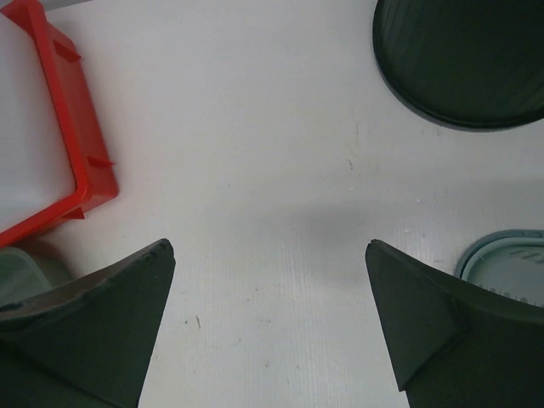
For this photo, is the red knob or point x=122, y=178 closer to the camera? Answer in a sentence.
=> There isn't a red knob in this view.
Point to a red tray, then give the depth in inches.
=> x=81, y=144, 15 inches
